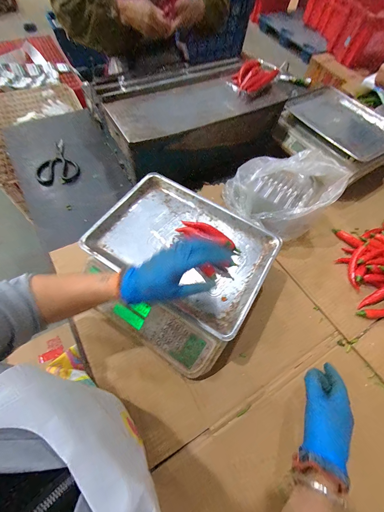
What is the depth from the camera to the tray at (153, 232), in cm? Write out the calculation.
Edge pixels: (114, 204), (258, 294)
Physical size across the line of sight: about 34.7 cm
Size in the image = sqrt((258 - 114)^2 + (294 - 204)^2) = 170 px
Focal length: about 230 px
Depth = focal length * physical size / size in the image = 230 * 34.7 / 170 = 46.9 cm
